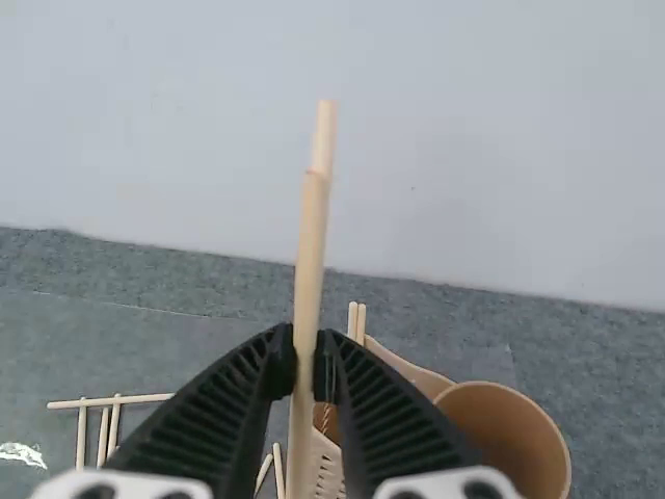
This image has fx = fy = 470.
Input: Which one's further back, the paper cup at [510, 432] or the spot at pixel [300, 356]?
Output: the paper cup at [510, 432]
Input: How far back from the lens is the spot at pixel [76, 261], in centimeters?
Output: 52.9 cm
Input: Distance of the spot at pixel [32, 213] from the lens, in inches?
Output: 21.3 in
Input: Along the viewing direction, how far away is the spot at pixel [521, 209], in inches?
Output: 19.3 in
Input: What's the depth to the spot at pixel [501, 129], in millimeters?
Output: 431 mm
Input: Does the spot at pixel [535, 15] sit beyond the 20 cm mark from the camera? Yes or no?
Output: yes
